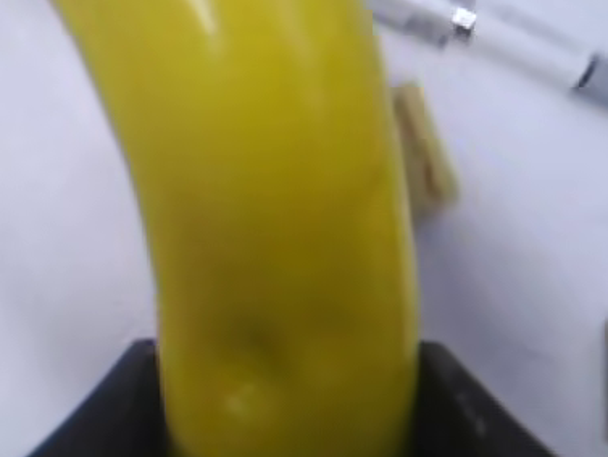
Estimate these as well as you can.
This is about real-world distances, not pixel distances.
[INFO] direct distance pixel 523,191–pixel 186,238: 14 cm.
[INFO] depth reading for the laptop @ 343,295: Not found.
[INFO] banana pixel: 239,104
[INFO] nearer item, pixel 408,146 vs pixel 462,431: Pixel 462,431.
